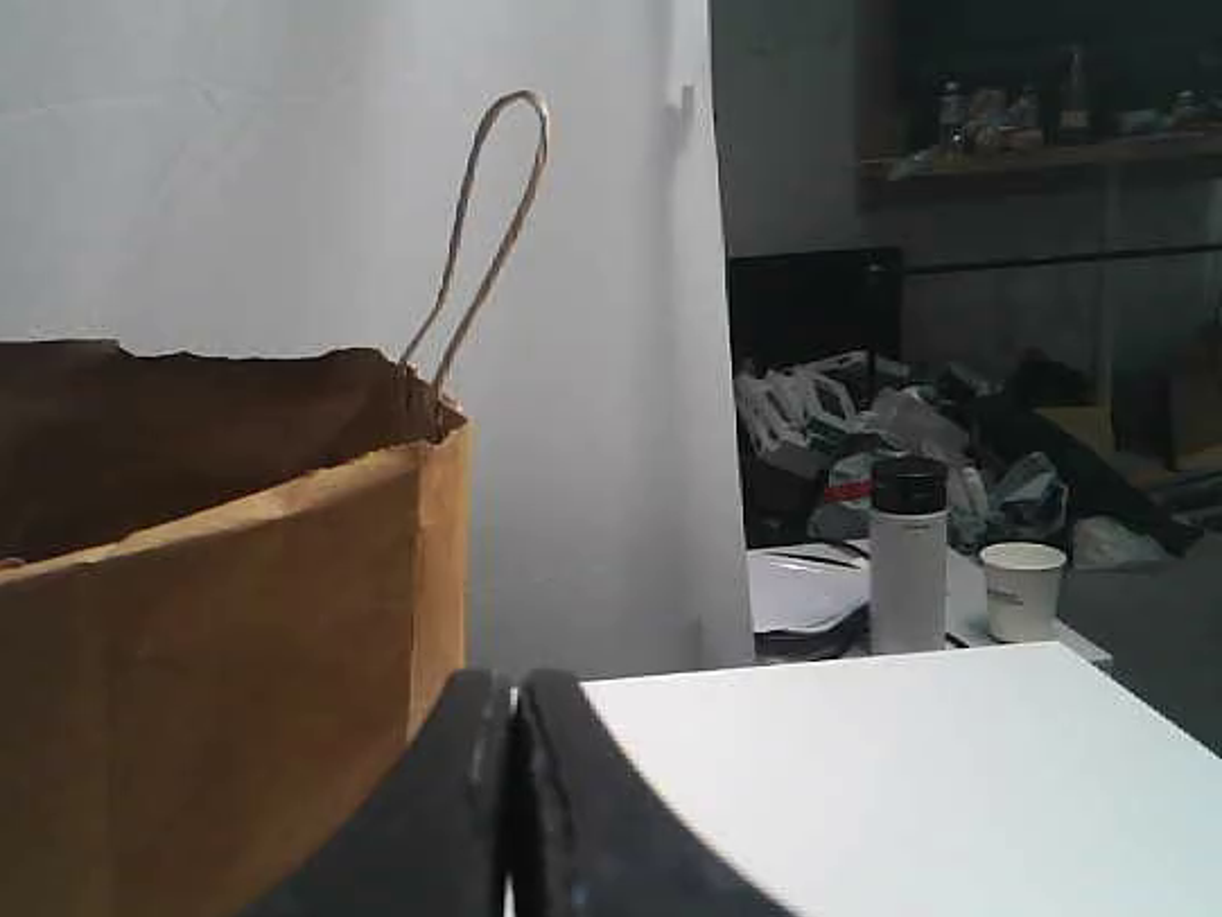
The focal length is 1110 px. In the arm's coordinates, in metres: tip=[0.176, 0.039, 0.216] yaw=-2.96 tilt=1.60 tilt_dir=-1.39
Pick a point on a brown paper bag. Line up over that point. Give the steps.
Brown paper bag: pixel (150, 592)
Going straight down, the gripper lands: below the picture
Gap right in the picture ≈ -0.079 m
Gap up in the picture ≈ 0.124 m
Picture right, in the arm's axes = (cos(yaw), sin(yaw)) = (cos(-2.96), sin(-2.96)) = (-0.984, -0.181)
Picture up, in the arm's axes = (-sin(yaw), cos(yaw)) = (0.181, -0.984)
Move = gap right × picture right + gap up × picture up = -0.079 × (-0.984, -0.181) + 0.124 × (0.181, -0.984) = (0.100, -0.108) m
Goal = tip + move = (0.176, 0.039) + (0.100, -0.108) = (0.276, -0.069) m
Distance to move = √(0.100² + (-0.108)²) = 0.147 m
Already lined up (within 0.02 m)? 0.147 ≥ 0.02, so no
